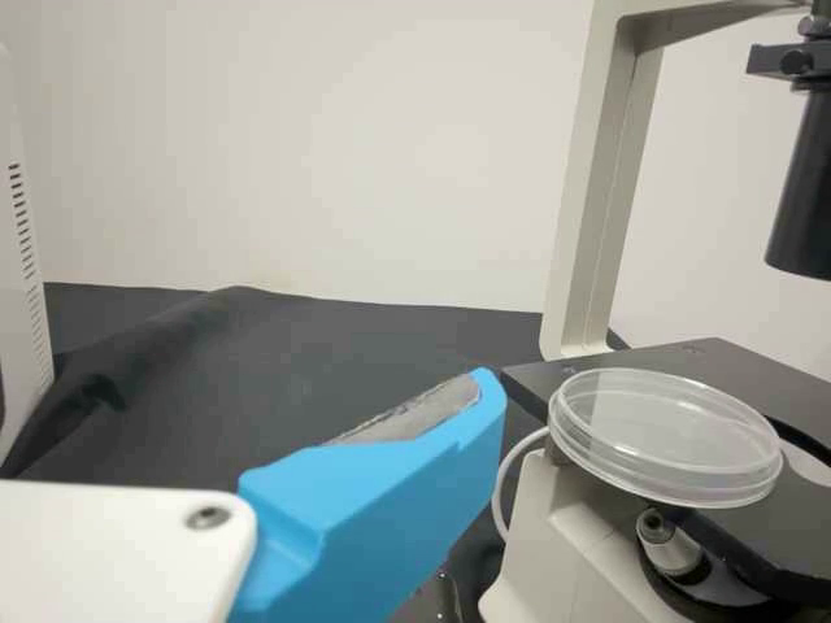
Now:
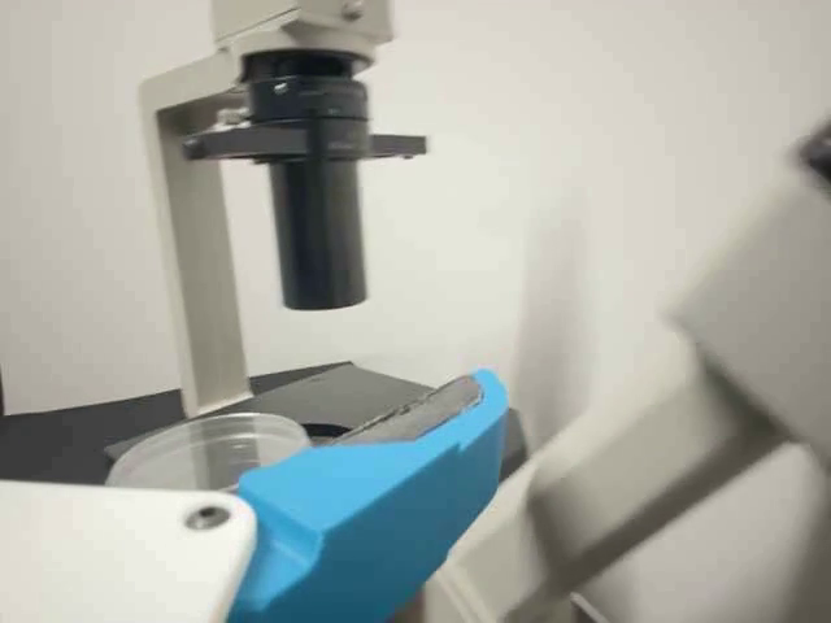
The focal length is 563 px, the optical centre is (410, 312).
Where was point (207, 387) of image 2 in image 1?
[573, 326]
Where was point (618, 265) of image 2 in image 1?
out of view
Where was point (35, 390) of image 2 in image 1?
[288, 273]
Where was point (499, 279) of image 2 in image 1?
out of view
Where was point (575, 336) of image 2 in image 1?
out of view
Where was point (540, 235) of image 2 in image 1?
out of view
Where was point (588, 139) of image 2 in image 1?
out of view
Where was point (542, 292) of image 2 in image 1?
out of view
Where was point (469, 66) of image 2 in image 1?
out of view
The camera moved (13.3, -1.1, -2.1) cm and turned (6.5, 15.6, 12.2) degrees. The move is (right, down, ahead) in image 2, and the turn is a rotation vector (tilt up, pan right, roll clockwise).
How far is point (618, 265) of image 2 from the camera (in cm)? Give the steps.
Match in image 1: out of view, so can't triangulate
Depth by eye ~ 37.9 cm
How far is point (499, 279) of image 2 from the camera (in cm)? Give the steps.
Match in image 1: out of view, so can't triangulate
Depth by eye ~ 45.9 cm
